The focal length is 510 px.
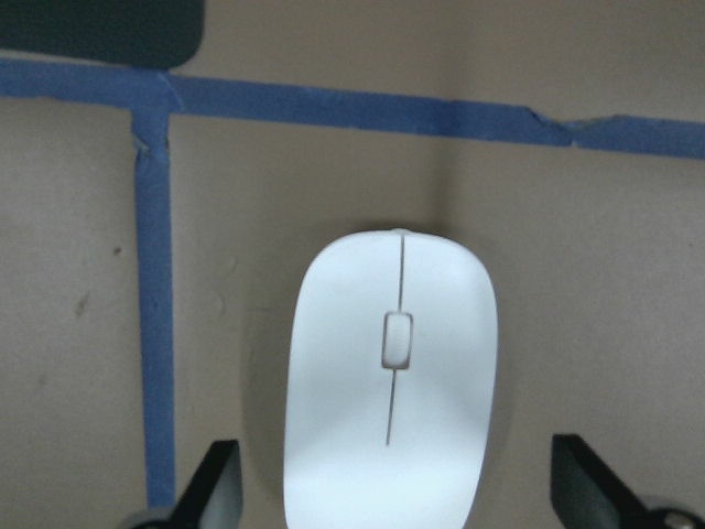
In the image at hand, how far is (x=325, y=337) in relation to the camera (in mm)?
142

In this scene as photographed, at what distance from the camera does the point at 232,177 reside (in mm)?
145

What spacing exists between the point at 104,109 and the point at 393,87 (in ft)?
0.26

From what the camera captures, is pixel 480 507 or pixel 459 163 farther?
pixel 480 507

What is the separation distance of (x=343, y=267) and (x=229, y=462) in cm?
5.9

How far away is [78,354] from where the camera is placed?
0.530ft

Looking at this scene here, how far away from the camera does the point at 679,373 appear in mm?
165

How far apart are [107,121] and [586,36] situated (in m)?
0.13

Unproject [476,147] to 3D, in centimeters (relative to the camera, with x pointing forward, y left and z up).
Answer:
(14.3, -3.4, 3.3)

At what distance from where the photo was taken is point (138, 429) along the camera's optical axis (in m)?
0.17

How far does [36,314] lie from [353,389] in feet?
0.33

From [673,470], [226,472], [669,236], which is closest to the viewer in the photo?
[226,472]

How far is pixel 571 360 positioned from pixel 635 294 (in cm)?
2.8

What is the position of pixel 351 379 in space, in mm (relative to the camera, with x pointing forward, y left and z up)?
(144, 1, -32)

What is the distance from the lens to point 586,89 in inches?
5.46

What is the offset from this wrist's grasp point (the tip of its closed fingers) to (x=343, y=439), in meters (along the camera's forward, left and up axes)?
(-0.011, 0.015, 0.007)

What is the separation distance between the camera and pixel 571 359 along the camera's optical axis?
0.536ft

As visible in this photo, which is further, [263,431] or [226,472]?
[263,431]

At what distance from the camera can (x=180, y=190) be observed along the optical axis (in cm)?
14.6

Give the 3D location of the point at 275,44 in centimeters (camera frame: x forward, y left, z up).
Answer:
(13.5, 2.1, 5.8)

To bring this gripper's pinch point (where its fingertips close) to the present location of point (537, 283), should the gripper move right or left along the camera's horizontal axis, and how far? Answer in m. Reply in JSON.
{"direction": "right", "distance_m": 0.044}

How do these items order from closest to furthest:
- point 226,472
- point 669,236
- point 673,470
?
point 226,472, point 669,236, point 673,470

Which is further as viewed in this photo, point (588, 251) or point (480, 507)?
point (480, 507)

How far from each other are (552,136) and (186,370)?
0.13m

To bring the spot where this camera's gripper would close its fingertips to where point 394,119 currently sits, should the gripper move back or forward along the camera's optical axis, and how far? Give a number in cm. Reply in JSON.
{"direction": "back", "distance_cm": 1.9}

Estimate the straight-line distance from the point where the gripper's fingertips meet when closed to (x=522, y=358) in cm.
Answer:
5.0

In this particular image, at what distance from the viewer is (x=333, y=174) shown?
145 millimetres
